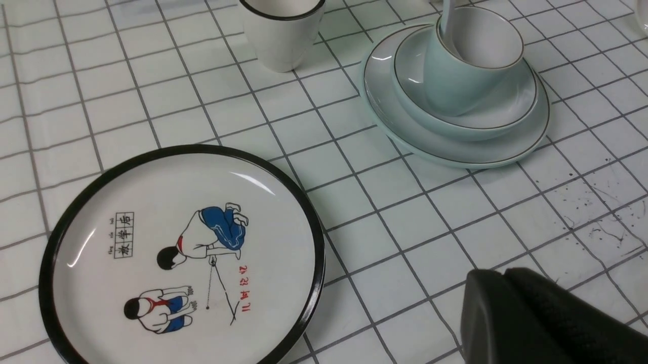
closer to camera (pixel (282, 345) vs pixel (607, 273)):
pixel (282, 345)
distance camera to pixel (346, 192):
38.1 cm
pixel (271, 217) → pixel (415, 328) length:
13.3 cm
farther from lens, pixel (415, 328) or pixel (562, 206):
pixel (562, 206)
measured depth of pixel (271, 217):
35.1 cm
pixel (438, 333) camera depth:
32.6 cm
